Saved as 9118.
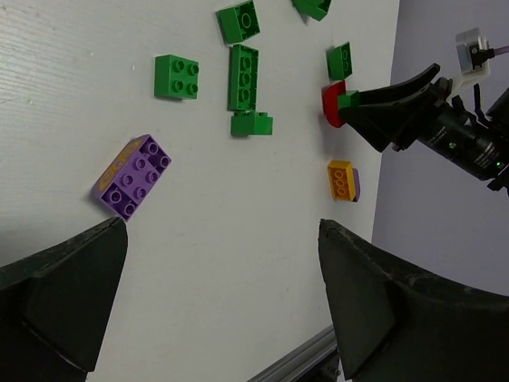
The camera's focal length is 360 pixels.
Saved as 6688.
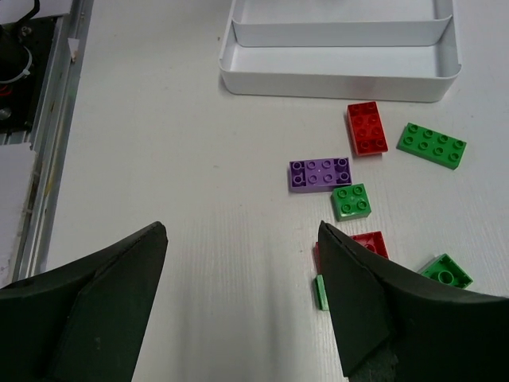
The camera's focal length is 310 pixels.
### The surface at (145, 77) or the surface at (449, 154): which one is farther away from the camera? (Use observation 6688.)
The surface at (145, 77)

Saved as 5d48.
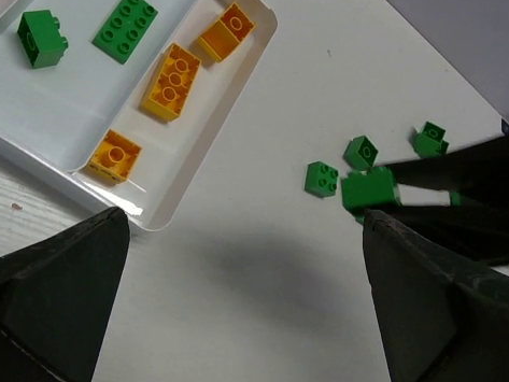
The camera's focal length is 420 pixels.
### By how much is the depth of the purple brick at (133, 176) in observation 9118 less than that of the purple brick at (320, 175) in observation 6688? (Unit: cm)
6.7 cm

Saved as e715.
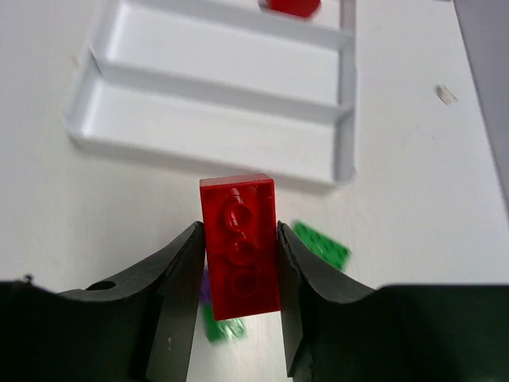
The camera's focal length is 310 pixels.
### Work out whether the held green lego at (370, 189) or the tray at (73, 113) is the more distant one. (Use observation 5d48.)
The tray

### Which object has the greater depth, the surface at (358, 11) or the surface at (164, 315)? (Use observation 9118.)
The surface at (358, 11)

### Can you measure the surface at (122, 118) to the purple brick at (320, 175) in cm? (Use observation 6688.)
27.2 cm

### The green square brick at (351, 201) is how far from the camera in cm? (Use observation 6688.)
31.8 cm

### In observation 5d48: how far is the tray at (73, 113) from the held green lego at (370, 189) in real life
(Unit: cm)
24.1 cm

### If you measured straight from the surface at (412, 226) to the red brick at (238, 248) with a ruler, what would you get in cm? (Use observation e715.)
28.0 cm

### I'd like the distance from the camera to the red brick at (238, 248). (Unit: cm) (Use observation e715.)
13.3 cm

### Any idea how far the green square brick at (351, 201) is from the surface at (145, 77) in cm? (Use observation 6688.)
32.7 cm

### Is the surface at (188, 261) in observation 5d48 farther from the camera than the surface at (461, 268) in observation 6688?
Yes

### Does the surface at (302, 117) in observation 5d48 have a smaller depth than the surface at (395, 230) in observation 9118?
Yes

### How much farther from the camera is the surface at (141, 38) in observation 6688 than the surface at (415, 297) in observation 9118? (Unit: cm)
39.0 cm

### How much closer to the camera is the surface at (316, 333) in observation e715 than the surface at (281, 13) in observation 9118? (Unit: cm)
35.8 cm

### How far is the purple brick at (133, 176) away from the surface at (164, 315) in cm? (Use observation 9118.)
14.8 cm

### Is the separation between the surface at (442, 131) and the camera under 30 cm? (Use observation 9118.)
No

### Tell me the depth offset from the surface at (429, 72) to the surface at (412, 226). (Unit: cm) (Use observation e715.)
-5.8 cm

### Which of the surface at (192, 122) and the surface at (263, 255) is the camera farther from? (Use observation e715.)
The surface at (192, 122)

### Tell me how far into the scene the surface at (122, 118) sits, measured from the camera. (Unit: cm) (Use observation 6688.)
41.5 cm

